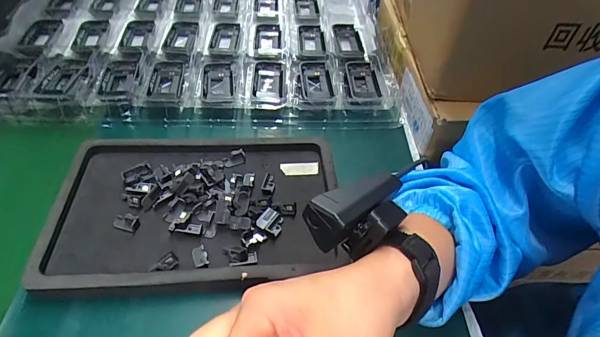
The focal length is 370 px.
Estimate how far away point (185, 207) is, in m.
0.316
